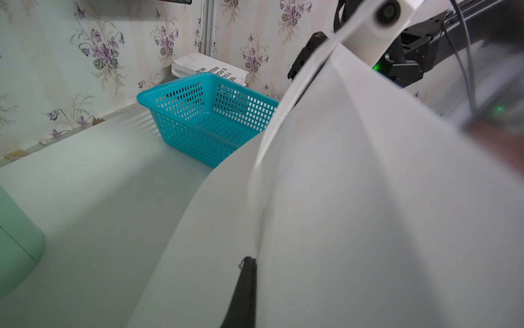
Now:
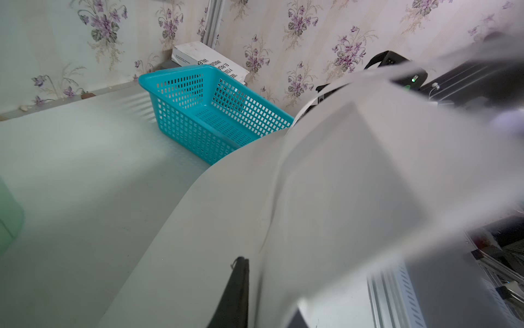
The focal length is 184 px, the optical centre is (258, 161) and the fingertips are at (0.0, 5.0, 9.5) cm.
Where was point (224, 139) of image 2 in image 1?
[226, 142]
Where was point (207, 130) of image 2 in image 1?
[207, 136]
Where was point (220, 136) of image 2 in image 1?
[222, 140]
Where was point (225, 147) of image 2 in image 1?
[227, 150]
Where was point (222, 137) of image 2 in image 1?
[224, 141]
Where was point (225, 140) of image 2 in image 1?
[227, 143]
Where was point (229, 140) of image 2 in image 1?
[231, 142]
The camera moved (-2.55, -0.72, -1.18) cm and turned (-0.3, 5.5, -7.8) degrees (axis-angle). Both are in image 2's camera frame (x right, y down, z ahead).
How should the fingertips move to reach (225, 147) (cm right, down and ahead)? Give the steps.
Same point in image 1: (227, 150)
Lens distortion: small
Corrected for the turn = (227, 150) rotated by (0.3, -5.5, 7.8) degrees = (210, 143)
Disparity in x = 210 − 225 = -15 px
Pixels from centre = 210 − 258 = -48 px
Depth = (focal length × move right − pixels from centre × move ahead) ÷ disparity = (184 × (-2.55) − (-48) × (-1.18)) ÷ (-15) = (-469.2 − 56.64) ÷ (-15) = -525.84 ÷ (-15) = 35.1 cm
Right of the camera ≈ -6.4 cm
Down from the camera ≈ -2.5 cm
Offset = (right, down, depth) − fingertips = (-6.4, -2.5, 35.1) − (0.0, 5.0, 9.5) = (-6.4, -7.5, 25.6) cm
If I closed now, would that point be between the fingertips? no
